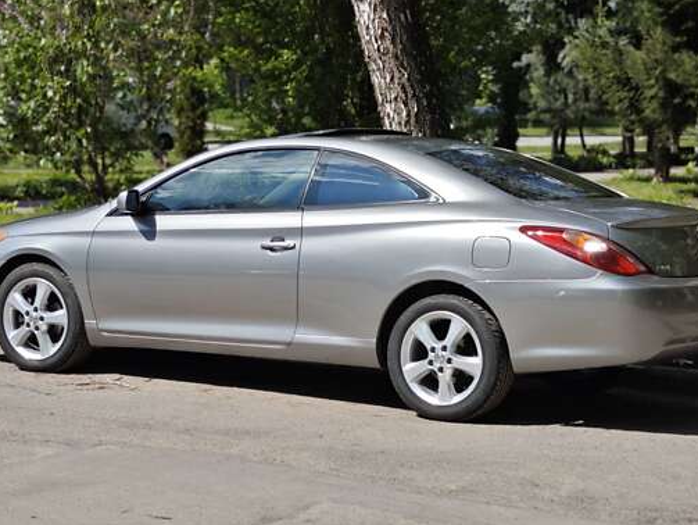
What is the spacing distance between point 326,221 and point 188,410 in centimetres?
127

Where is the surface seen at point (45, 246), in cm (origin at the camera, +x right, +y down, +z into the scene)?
(-186, -10, 968)

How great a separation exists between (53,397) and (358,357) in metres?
1.78

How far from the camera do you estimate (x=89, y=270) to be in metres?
9.47

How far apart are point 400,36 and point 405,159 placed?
3.92 meters

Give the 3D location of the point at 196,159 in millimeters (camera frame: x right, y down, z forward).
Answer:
(-899, -609, 9377)

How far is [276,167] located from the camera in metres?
9.09

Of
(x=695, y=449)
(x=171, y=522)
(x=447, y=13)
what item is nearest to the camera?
(x=171, y=522)

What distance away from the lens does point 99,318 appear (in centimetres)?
947

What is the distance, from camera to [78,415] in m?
8.33

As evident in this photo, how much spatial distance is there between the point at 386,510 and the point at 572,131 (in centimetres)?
7009

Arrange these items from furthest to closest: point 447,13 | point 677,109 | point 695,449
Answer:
1. point 677,109
2. point 447,13
3. point 695,449

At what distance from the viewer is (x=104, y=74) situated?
17.0m

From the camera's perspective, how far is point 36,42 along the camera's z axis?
1689 centimetres

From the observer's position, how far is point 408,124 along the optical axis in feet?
40.8

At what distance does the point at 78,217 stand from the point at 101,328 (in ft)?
2.38

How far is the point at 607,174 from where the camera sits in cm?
3454

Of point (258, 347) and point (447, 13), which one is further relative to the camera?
point (447, 13)

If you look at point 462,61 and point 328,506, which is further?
point 462,61

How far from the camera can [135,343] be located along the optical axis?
9.37m

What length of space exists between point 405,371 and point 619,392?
5.38ft

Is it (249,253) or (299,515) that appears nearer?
(299,515)

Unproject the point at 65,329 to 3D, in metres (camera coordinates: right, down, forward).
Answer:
(-1.72, 0.41, 9.62)
